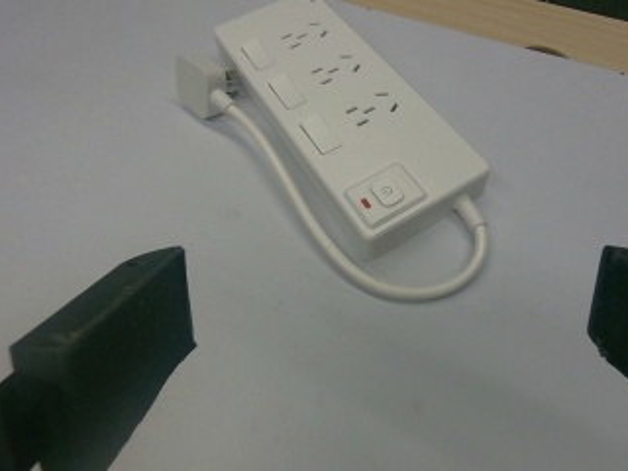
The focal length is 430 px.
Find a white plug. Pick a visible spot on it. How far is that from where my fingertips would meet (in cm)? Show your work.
Where the fingertips would meet: pixel (382, 260), depth ~ 11.2 cm
White plug: pixel (203, 77), depth ~ 27.7 cm
Forward = object depth - fingertip depth = 27.7 - 11.2 = 16.5 cm
Right of the fingertips ~ -10.3 cm
Down from the fingertips ~ -10.9 cm
Total distance = sqrt(forward**2 + right**2 + down**2) = sqrt(16.5**2 + (-10.3)**2 + (-10.9)**2) = 22.3 cm
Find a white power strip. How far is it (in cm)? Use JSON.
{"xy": [391, 165], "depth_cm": 24.4}
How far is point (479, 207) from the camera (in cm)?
25.7
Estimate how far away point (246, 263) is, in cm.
24.7
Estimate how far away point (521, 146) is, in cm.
27.8
